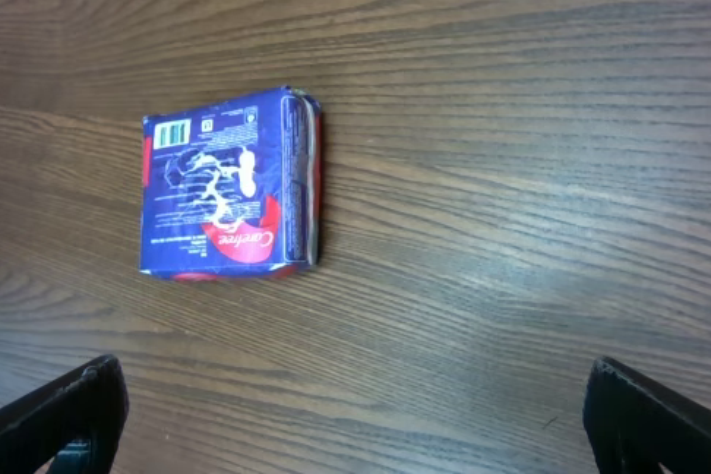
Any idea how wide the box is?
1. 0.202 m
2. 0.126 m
2
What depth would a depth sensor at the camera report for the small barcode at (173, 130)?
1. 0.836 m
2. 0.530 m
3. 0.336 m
3
